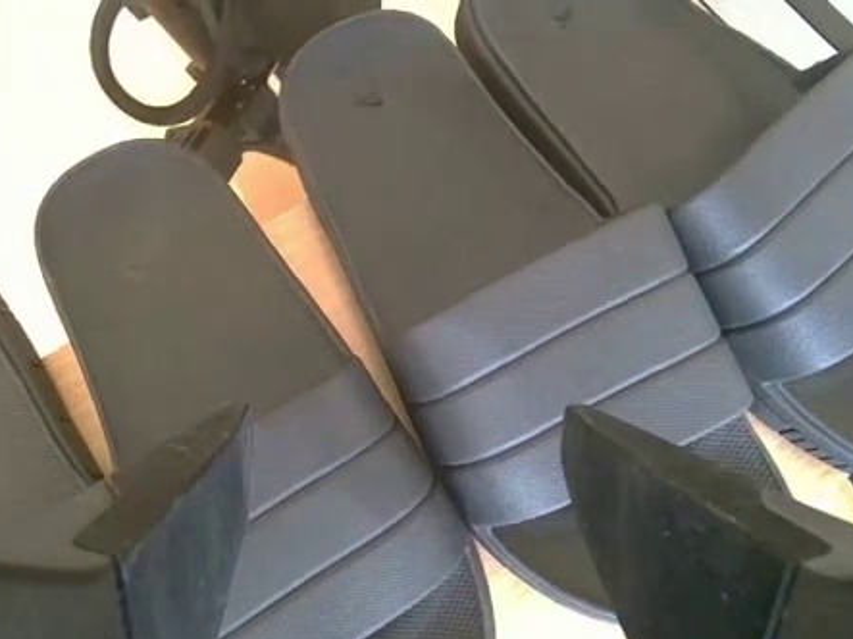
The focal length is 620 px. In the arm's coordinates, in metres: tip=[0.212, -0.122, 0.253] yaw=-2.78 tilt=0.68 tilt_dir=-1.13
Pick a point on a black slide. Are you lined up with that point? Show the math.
Black slide: pixel (536, 306)
Where the gripper would land if it went straight down: (404, 485)
Offset right in the picture ~ 0.037 m
Offset up in the picture ~ 0.047 m
Picture right, in the arm's axes = (cos(yaw), sin(yaw)) = (cos(-2.78), sin(-2.78)) = (-0.935, -0.354)
Picture up, in the arm's axes = (-sin(yaw), cos(yaw)) = (0.354, -0.935)
Move = offset right * picture right + offset up * picture up = 0.037 * (-0.935, -0.354) + 0.047 * (0.354, -0.935) = (-0.018, -0.057) m
New position = tip + move = (0.212, -0.122) + (-0.018, -0.057) = (0.194, -0.179) m
Length of the move = sqrt((-0.018)**2 + (-0.057)**2) = 0.060 m
Lined up (within 0.02 m)? 0.060 >= 0.02, so no
